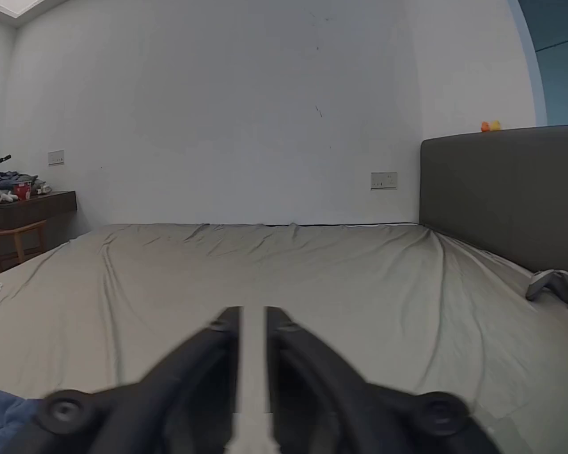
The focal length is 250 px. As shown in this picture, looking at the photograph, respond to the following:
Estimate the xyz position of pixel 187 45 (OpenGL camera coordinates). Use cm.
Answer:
(-54.2, 105.9, -113.7)

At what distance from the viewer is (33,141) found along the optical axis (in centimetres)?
115.6

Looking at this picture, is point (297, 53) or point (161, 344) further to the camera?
point (297, 53)

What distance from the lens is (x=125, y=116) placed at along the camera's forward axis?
120.9cm

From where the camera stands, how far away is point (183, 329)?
1.678 feet

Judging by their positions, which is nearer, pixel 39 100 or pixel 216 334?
pixel 216 334

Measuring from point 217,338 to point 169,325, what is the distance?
1.722ft

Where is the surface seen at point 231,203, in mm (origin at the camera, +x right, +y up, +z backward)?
(-295, 132, -1392)

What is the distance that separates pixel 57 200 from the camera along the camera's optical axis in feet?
3.69

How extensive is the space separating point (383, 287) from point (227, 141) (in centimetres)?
106.8

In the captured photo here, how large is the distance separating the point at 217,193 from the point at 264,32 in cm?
100.1

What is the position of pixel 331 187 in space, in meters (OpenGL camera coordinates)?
(0.274, 0.221, -1.412)

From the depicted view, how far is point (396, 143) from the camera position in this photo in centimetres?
137.5

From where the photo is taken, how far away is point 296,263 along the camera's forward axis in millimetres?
909

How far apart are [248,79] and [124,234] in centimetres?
109.5

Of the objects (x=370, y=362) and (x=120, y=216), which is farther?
(x=120, y=216)

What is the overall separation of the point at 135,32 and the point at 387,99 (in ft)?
5.38

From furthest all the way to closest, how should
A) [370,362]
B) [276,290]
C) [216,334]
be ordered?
[276,290] > [370,362] > [216,334]

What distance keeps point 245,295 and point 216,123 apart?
1000 millimetres

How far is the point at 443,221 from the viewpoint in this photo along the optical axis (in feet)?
3.94

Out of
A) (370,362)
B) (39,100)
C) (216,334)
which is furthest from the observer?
(39,100)

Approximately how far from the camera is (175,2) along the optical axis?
1044mm

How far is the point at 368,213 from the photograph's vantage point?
1.47 metres
